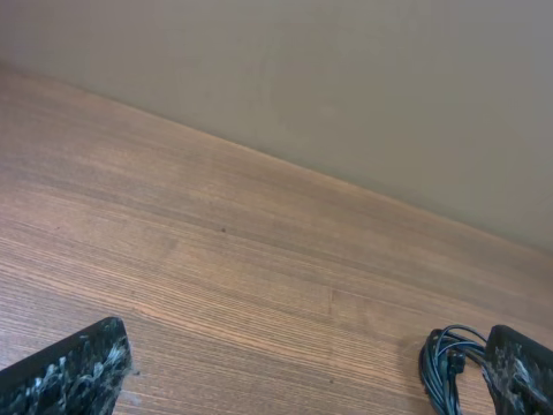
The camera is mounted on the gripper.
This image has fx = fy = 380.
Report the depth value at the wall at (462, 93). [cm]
54.6 centimetres
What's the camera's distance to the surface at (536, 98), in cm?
53.3 centimetres
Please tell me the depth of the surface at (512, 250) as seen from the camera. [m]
0.607 metres
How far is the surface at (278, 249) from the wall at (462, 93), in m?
0.381 metres
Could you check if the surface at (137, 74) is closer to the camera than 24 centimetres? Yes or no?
no
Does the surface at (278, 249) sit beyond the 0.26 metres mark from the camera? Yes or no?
yes
